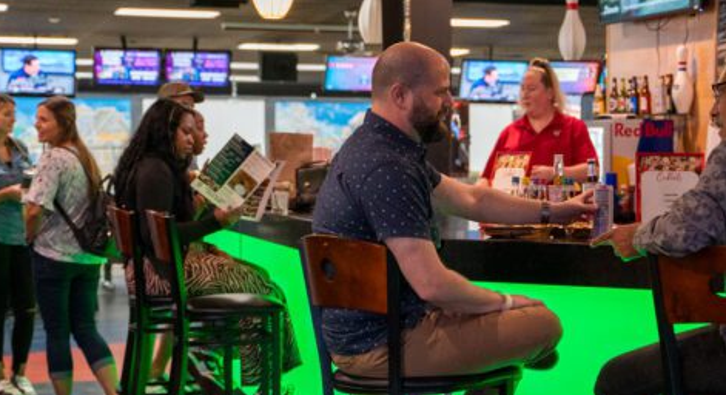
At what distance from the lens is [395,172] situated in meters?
3.23

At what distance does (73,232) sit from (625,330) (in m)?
3.33

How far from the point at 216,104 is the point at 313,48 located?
6.23m

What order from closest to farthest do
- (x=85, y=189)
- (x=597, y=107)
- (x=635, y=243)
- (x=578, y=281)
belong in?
(x=635, y=243) → (x=578, y=281) → (x=85, y=189) → (x=597, y=107)

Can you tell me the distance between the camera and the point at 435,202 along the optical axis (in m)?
3.86

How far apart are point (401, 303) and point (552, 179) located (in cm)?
135

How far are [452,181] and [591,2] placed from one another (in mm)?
9962

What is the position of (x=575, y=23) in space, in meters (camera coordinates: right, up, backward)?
(1.72, 1.41, -10.92)

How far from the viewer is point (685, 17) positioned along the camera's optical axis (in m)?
7.36

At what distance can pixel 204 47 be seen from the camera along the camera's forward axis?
20.2 meters

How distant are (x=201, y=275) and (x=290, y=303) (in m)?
0.76

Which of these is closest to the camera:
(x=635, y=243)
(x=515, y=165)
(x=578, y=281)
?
(x=635, y=243)

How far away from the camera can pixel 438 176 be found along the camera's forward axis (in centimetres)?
373

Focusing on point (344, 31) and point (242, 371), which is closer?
point (242, 371)

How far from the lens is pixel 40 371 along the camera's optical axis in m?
8.57

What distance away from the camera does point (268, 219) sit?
231 inches

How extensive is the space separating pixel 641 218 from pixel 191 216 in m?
2.44

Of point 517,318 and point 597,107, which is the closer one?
point 517,318

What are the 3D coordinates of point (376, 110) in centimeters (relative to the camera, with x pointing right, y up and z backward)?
(4, 22, -342)

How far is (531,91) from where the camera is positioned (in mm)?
6507

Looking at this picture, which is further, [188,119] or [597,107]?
[597,107]

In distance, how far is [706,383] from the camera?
291 centimetres

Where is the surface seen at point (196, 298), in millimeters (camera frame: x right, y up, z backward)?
(-611, -373, -5055)
